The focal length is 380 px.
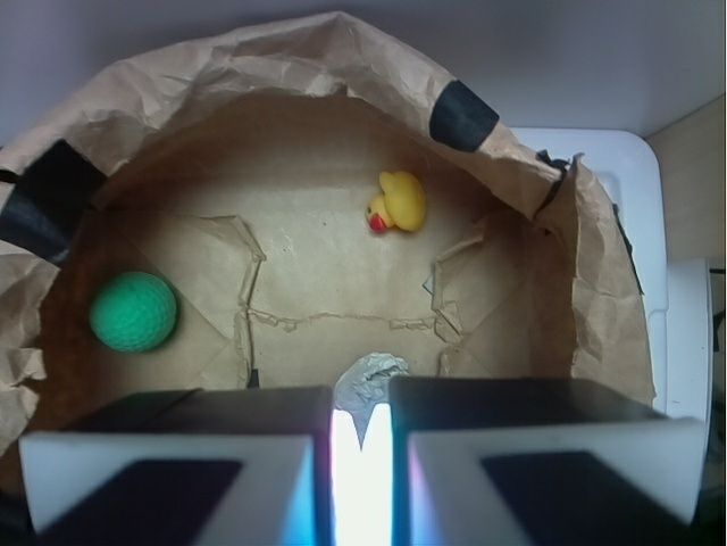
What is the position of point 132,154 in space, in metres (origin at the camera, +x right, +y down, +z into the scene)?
(-0.079, -0.046, 0.135)

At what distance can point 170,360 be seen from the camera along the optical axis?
210mm

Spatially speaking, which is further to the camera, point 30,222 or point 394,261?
point 394,261

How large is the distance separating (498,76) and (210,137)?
142mm

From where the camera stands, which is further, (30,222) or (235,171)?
(235,171)

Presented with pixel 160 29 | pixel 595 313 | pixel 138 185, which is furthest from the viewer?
pixel 138 185

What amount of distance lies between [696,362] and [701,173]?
11.7cm

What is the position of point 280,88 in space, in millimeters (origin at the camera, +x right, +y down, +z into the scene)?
(-24, -70, 136)

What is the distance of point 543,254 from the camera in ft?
0.651

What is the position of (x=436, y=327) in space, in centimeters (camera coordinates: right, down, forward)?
(5.1, 2.7, 21.0)

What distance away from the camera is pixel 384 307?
21.4 centimetres

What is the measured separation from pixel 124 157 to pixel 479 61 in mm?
149

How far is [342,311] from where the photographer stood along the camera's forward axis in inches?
8.42

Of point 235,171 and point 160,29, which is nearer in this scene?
point 160,29

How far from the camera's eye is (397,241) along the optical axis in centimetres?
21.4

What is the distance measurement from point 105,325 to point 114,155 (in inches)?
3.32

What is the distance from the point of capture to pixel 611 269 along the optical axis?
100mm

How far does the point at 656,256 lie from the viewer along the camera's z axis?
208 mm

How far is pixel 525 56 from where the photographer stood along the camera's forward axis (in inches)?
5.94

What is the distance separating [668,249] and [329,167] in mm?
203

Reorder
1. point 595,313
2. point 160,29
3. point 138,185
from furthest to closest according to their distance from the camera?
point 138,185, point 160,29, point 595,313

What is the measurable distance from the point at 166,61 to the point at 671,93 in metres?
0.225

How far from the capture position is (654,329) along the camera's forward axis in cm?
20.8
